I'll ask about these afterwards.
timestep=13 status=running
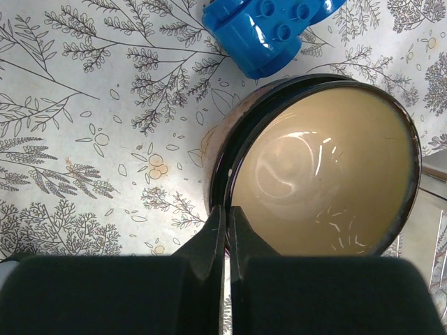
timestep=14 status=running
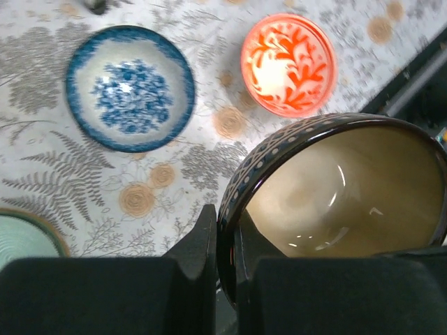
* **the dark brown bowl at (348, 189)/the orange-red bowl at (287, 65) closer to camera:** the dark brown bowl
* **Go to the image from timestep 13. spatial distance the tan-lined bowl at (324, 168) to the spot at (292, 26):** 91 mm
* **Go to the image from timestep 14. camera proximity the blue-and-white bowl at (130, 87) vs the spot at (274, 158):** the spot at (274, 158)
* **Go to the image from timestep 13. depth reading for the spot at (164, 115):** 200 mm
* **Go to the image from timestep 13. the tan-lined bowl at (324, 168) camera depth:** 202 mm
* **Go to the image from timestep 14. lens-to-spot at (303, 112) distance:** 353 mm
